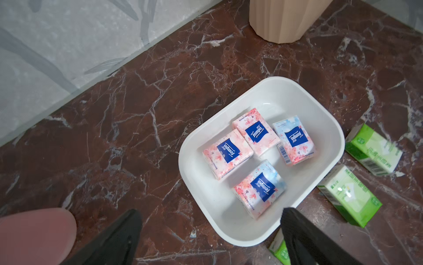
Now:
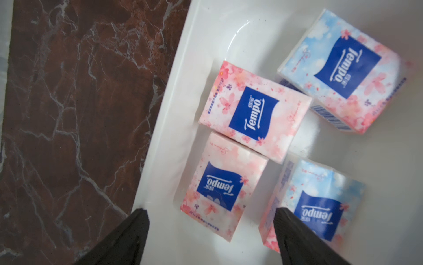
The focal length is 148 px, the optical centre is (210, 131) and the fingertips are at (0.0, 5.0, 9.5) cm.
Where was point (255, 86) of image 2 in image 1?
[262, 122]
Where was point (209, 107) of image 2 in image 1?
[241, 118]
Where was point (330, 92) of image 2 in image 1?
[287, 141]
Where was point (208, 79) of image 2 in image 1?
[244, 111]
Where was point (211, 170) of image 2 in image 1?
[228, 142]
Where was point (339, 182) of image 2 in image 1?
[277, 178]
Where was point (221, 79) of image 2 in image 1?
[251, 112]
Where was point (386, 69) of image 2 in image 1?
[308, 145]
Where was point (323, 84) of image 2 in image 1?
[286, 137]
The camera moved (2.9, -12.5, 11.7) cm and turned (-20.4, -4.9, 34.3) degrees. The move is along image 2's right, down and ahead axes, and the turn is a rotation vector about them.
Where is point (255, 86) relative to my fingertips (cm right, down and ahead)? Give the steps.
Match in image 1: (262, 122)
Lens distortion: small
With the camera's turn undone = (262, 122) rotated by (20.4, 4.9, -34.3) degrees = (250, 29)
Disparity in y = 29 - 86 = -57 px
Pixels from centre = 29 - 131 = -102 px
Depth = (focal length * move down - pixels from centre * move ahead) / disparity = (148 * (-12.5) - (-102) * 11.7) / (-57) = (-1850 - (-1193.4)) / (-57) = -656.6 / (-57) = 11.5 cm
Right of the camera ≈ 3.5 cm
Down from the camera ≈ -3.3 cm
Offset = (right, down, depth) - fingertips = (3.5, -3.3, 11.5) - (0.0, 5.0, 9.5) = (3.5, -8.3, 2.0) cm
If I closed now, would that point be between the fingertips? no
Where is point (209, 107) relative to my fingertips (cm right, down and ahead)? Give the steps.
Match in image 1: (241, 118)
Lens distortion: small
With the camera's turn undone = (241, 118) rotated by (20.4, 4.9, -34.3) degrees = (227, 41)
Disparity in y = 41 - 107 = -66 px
Pixels from centre = 41 - 131 = -90 px
Depth = (focal length * move down - pixels from centre * move ahead) / disparity = (148 * (-12.5) - (-90) * 11.7) / (-66) = (-1850 - (-1053)) / (-66) = -797 / (-66) = 12.1 cm
Right of the camera = (x - centre x) * depth / focal length = (209 - 210) * 12.1 / 148 = -0.1 cm
Down from the camera = (y - centre y) * depth / focal length = (107 - 131) * 12.1 / 148 = -2.0 cm
Offset = (right, down, depth) - fingertips = (-0.1, -2.0, 12.1) - (0.0, 5.0, 9.5) = (-0.1, -7.0, 2.6) cm
If I closed now, would that point be between the fingertips? no
